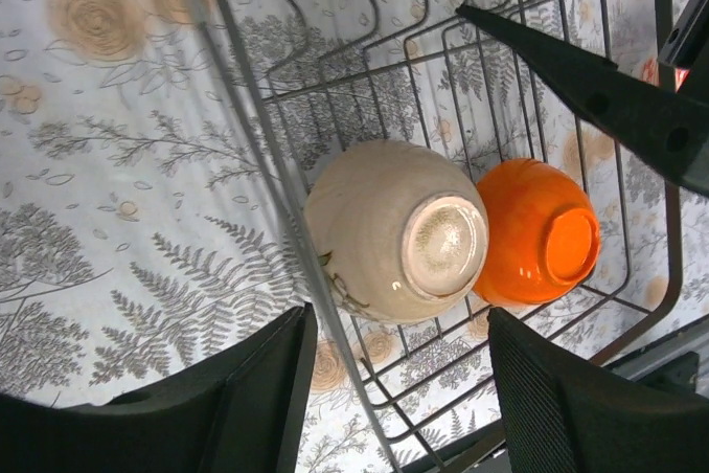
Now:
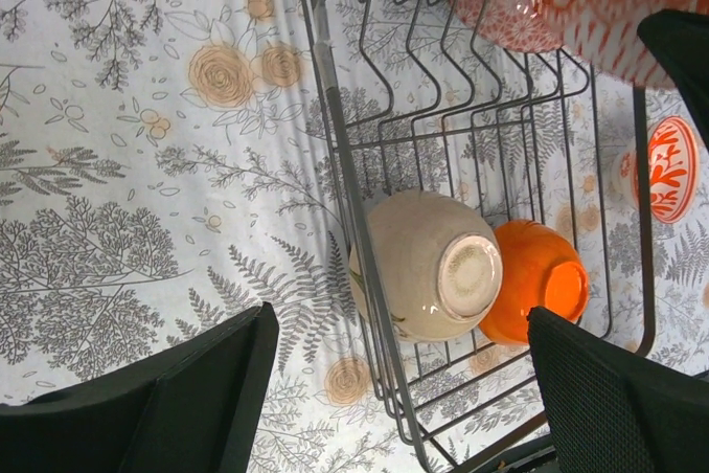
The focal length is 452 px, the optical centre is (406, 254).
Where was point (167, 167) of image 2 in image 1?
[50, 149]
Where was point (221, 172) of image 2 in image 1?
[124, 146]
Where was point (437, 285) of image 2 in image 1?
[402, 264]
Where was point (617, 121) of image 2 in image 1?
[637, 19]
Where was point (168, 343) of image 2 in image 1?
[98, 356]
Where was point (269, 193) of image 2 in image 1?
[192, 164]
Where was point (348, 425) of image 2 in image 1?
[332, 410]
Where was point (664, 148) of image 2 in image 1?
hidden
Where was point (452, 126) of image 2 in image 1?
[423, 50]
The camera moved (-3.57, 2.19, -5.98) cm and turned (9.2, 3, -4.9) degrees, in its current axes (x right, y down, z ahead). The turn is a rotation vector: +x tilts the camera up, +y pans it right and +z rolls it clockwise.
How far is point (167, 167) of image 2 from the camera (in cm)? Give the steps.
Same point in image 1: (50, 149)
Lens distortion: small
Without the rotation = (50, 149) rotated by (-9.2, -3, 4.9) degrees = (29, 189)
Parallax in x = 29 - 167 = -138 px
Pixels from centre = 29 - 406 = -377 px
Depth = (focal length * move right - pixels from centre * move ahead) / parallax = (452 * (-3.57) - (-377) * (-5.98)) / (-138) = (-1613.64 - 2254.46) / (-138) = -3868.1 / (-138) = 28.0 cm
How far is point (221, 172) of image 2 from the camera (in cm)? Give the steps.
Same point in image 1: (124, 146)
Lens distortion: small
Without the rotation = (124, 146) rotated by (-9.2, -3, 4.9) degrees = (106, 194)
Parallax in x = 106 - 221 = -115 px
Pixels from centre = 106 - 406 = -300 px
Depth = (focal length * move right - pixels from centre * move ahead) / parallax = (452 * (-3.57) - (-300) * (-5.98)) / (-115) = (-1613.64 - 1794) / (-115) = -3407.64 / (-115) = 29.6 cm
